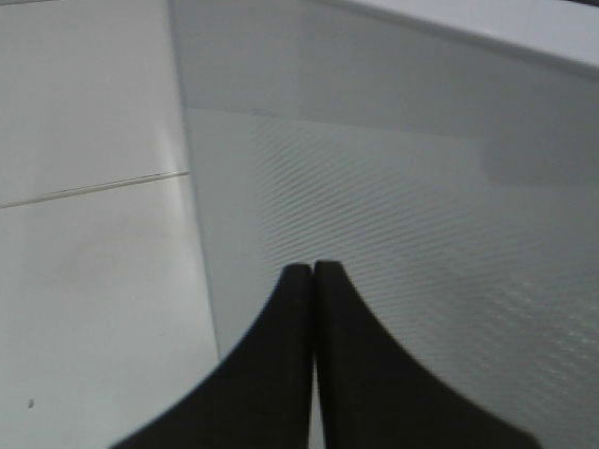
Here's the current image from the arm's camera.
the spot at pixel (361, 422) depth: 6.2 centimetres
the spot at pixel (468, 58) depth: 11.4 centimetres
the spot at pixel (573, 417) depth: 14.5 centimetres
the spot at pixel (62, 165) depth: 54.2 centimetres
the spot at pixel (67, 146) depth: 57.0 centimetres
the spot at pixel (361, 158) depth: 15.4 centimetres
